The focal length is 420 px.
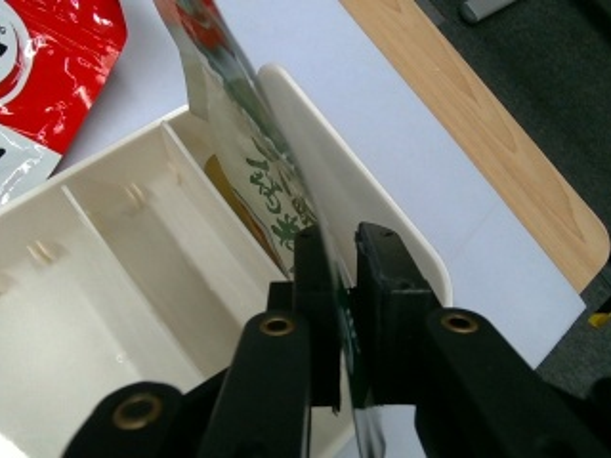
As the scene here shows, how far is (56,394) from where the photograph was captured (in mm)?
192

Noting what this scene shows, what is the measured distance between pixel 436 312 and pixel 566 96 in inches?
57.43

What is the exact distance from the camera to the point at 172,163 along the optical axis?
21.3 cm

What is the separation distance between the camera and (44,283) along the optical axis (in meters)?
0.202

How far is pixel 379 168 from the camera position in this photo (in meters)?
0.267

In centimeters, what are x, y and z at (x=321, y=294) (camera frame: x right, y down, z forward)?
(0.3, 1.2, 7.6)

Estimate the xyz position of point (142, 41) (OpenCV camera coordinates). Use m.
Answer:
(-0.099, -0.114, 0.250)

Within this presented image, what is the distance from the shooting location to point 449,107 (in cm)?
31.0

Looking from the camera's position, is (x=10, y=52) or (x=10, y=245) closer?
(x=10, y=245)

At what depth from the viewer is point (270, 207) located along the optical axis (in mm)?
147

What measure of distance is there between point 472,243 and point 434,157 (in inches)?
2.46

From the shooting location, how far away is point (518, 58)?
4.059 feet

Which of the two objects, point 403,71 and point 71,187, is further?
point 403,71

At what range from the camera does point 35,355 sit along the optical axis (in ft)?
0.636

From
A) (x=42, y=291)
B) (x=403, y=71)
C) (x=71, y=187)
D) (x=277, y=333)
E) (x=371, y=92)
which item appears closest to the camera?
(x=277, y=333)

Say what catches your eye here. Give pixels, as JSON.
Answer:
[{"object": "thin packet", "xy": [258, 163]}]

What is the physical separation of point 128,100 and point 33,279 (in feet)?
0.362

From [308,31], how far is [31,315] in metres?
0.235
